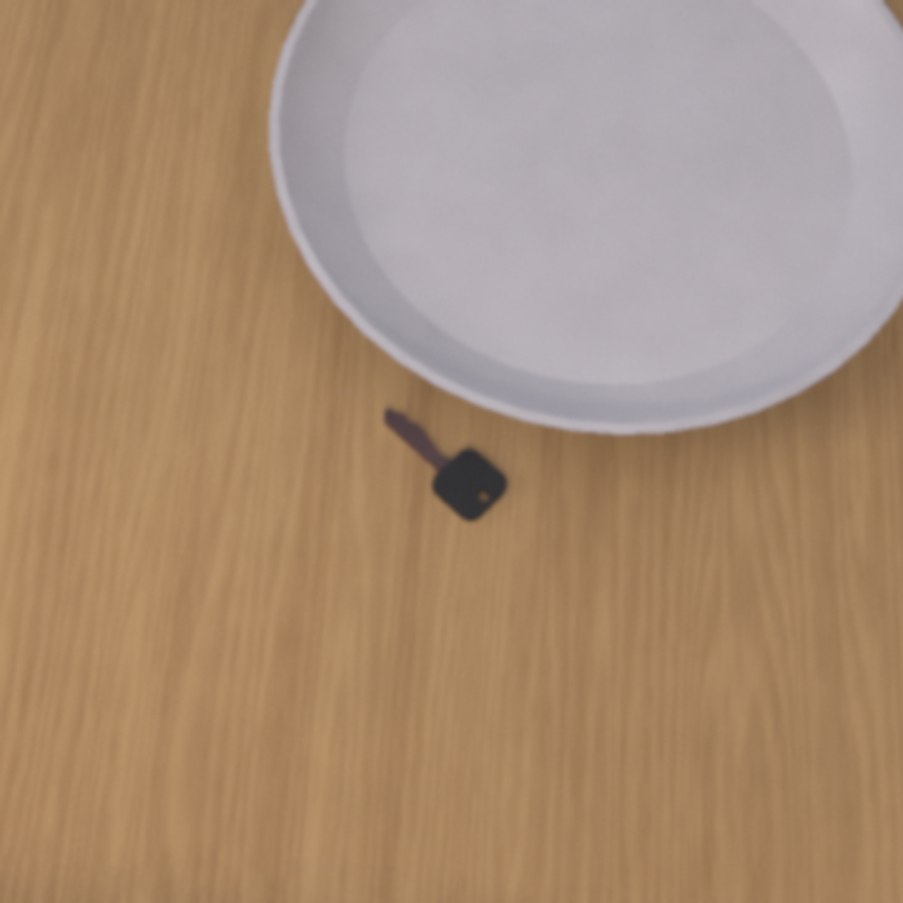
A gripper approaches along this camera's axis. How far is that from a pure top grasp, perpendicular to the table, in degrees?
Approx. 23°.
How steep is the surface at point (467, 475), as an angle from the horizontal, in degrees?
Approx. 0°.
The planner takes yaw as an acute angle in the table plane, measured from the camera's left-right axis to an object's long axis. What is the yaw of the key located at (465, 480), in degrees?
Approx. 43°.
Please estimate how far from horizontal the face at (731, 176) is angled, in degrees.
Approx. 0°.
